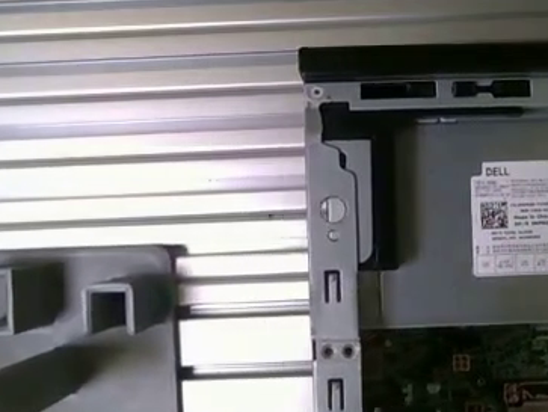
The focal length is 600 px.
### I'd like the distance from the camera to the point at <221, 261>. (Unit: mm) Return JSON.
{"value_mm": 385}

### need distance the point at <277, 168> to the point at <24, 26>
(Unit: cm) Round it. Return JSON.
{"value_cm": 18}

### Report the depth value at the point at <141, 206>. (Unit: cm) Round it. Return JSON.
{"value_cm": 39}

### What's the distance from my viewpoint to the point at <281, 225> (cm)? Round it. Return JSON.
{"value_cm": 38}

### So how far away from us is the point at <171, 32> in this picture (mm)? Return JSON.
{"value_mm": 393}

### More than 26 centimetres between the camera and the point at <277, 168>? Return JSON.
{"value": true}

